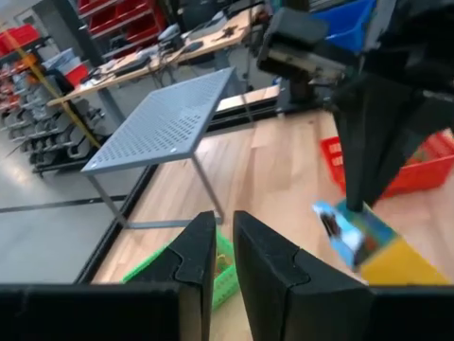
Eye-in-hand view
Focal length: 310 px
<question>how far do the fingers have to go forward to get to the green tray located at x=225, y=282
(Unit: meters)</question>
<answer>About 0.220 meters along the axis.</answer>
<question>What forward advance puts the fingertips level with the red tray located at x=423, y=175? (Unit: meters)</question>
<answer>I'd say 0.280 meters.</answer>
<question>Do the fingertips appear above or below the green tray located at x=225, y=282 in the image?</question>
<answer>In the image, the fingertips are above the green tray located at x=225, y=282.</answer>
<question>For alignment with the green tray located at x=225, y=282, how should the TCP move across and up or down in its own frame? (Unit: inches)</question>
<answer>Move the gripper 1.0 inches right and 8.1 inches down.</answer>
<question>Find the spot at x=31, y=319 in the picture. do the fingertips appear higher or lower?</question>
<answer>In the picture, the fingertips appear higher than the spot at x=31, y=319.</answer>
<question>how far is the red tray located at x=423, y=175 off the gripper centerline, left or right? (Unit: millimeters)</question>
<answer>287 millimeters right, roughly.</answer>
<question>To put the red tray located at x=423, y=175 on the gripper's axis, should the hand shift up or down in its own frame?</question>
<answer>To aim directly at the red tray located at x=423, y=175, the end effector must shift, in its own frame, down.</answer>
